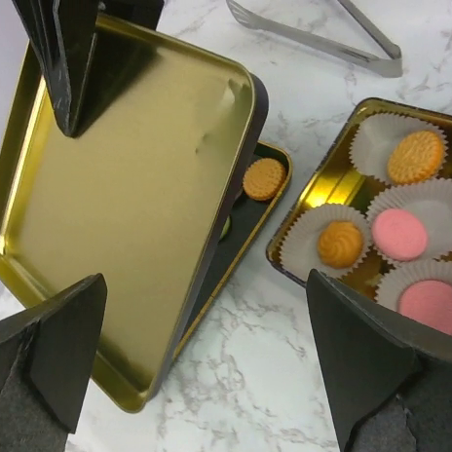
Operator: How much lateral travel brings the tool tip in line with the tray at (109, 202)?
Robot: Left 55 mm.
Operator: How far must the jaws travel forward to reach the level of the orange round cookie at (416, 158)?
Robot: 168 mm.
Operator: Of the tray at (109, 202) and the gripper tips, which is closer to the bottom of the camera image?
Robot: The gripper tips.
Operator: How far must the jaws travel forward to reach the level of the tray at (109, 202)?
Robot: 73 mm.
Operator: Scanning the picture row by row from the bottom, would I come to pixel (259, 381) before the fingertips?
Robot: Yes.
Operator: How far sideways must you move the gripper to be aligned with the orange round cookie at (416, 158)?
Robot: Right 173 mm.
